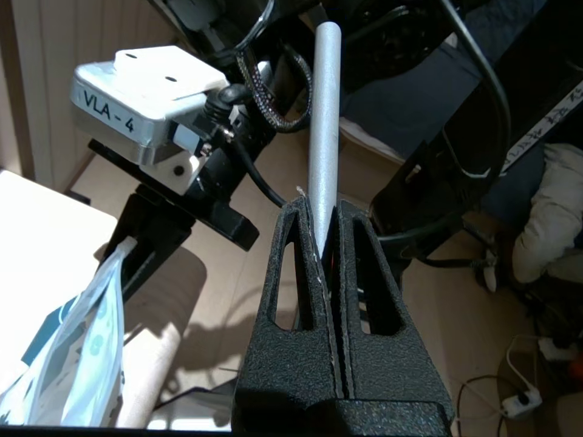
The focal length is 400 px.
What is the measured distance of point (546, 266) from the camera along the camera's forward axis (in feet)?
4.359

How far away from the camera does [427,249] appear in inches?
17.90

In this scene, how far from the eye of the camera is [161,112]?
0.146 meters

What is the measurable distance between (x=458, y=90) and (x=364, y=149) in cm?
36.1

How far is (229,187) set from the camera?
23.6 cm

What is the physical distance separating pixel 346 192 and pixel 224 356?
0.833 meters

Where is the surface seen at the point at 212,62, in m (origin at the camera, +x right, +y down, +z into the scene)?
(-0.042, -0.083, 0.210)

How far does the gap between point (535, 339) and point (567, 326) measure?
0.124 meters

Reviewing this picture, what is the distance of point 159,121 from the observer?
146mm

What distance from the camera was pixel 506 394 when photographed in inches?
53.03

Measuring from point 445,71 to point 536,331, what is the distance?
1.130m

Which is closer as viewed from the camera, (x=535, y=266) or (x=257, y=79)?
(x=257, y=79)

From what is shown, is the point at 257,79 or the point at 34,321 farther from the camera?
the point at 34,321

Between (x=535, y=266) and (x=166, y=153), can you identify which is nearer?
(x=166, y=153)

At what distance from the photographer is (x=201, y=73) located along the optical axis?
0.177m

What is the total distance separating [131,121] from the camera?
146 millimetres

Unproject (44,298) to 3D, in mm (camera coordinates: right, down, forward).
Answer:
(-198, 64, 312)
